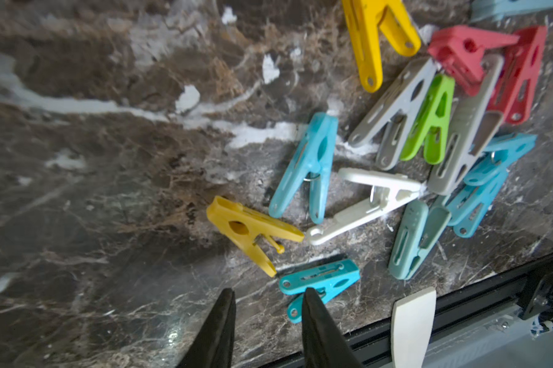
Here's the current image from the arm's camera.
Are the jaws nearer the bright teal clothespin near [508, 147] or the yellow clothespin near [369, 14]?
the yellow clothespin
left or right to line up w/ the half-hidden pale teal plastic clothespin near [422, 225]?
right
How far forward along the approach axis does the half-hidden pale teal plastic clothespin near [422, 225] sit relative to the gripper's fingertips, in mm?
51 millimetres
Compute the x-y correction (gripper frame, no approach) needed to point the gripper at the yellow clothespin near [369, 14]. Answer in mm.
44 millimetres to the right / 109 millimetres up
